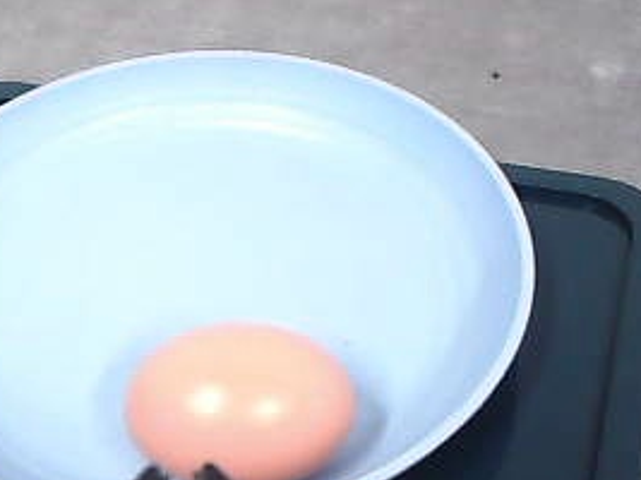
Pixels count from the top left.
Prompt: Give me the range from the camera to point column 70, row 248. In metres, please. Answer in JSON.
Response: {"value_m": 0.355}

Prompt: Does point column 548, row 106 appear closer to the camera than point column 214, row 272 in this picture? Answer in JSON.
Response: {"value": false}

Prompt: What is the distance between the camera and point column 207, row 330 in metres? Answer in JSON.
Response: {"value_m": 0.282}

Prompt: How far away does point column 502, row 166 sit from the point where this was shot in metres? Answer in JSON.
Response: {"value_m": 0.386}

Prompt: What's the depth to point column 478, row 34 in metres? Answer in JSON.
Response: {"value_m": 0.453}

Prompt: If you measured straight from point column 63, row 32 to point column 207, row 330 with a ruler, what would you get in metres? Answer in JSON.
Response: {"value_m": 0.230}

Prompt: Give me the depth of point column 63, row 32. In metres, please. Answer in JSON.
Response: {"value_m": 0.464}

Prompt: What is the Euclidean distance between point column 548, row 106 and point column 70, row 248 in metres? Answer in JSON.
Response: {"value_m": 0.186}

